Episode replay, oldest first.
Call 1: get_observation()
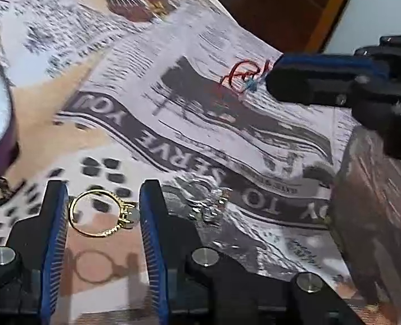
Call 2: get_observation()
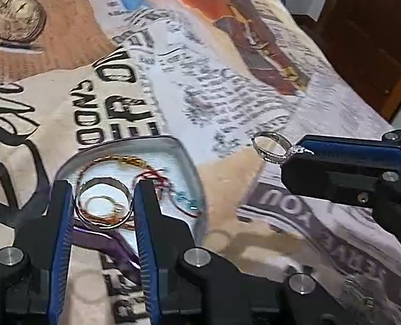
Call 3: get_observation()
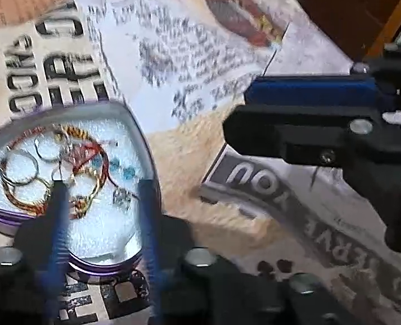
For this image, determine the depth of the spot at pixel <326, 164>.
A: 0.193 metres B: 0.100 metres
B

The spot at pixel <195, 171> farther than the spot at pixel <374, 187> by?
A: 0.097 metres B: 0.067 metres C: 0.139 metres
C

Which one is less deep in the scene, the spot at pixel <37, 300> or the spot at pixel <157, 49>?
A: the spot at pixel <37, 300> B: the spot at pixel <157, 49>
A

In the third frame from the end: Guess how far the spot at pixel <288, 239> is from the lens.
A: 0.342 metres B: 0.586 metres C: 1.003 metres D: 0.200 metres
D

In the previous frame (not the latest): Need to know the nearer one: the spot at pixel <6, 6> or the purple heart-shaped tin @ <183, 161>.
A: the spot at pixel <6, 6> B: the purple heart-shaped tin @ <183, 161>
B

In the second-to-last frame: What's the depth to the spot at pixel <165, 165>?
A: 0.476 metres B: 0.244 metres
B

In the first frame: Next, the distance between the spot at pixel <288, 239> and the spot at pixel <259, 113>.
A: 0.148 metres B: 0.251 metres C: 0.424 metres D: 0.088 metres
A

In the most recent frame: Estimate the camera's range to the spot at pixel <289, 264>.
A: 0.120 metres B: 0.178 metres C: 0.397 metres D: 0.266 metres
B

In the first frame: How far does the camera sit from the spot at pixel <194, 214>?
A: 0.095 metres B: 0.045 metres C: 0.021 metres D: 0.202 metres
D

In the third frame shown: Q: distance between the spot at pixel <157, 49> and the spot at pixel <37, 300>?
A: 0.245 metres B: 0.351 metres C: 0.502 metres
A

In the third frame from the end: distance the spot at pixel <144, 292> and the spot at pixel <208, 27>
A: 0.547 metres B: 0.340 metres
B

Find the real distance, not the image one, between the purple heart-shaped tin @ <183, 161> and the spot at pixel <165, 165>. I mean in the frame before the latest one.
0.013 metres

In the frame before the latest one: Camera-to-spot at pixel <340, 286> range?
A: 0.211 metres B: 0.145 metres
A

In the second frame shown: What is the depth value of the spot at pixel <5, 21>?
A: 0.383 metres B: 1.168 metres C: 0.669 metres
A

